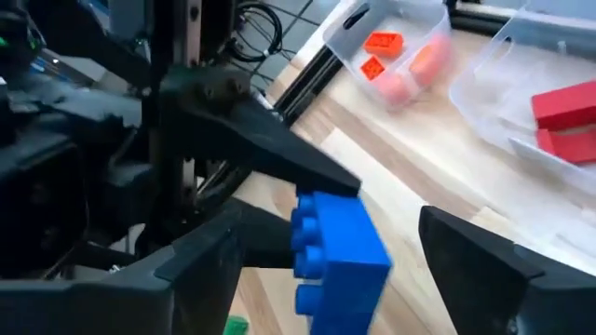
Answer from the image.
1. Which side of the blue block at (342, 261), right or left from the camera's view, can a gripper come in from sideways with no risk of bumping the red block at (563, 107)?
[A] right
[B] left
[B] left
2. To push the red block at (563, 107) closer to the blue block at (342, 261), which way in the camera image should the gripper shove it, left or right?
[A] left
[B] right
[A] left
3. In a depth visualization where nearer surfaces are drawn brighter, which would appear brighter, the red block at (563, 107) or the blue block at (342, 261)?
[A] the blue block
[B] the red block
[A] the blue block
4. Suppose a radar at the camera lens pinged once. Would the echo off the blue block at (342, 261) arrive after the echo off the red block at (563, 107)?
[A] yes
[B] no
[B] no
